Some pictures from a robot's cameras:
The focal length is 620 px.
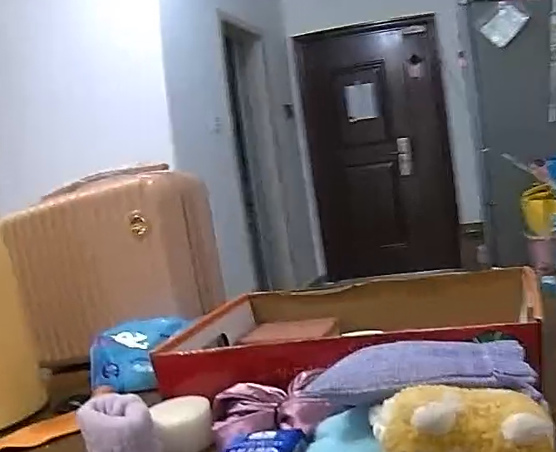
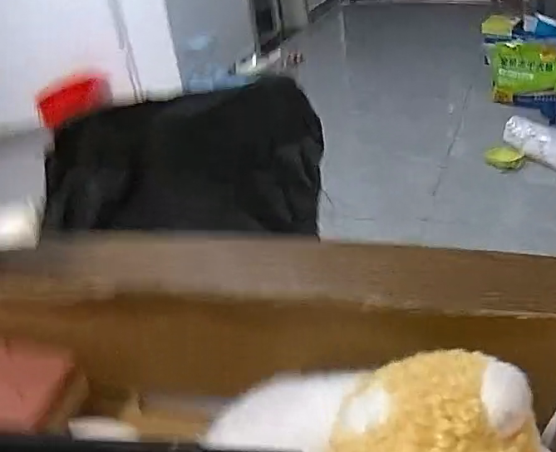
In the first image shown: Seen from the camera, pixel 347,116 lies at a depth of 16ft.
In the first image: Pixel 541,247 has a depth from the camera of 9ft.
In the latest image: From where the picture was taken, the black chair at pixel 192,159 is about 3ft away.
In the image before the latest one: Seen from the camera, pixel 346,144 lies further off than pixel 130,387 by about 14ft.
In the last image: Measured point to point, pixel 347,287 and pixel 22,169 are 9ft apart.
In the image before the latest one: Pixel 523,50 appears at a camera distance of 10ft.
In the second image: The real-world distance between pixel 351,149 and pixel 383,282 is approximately 6ft.
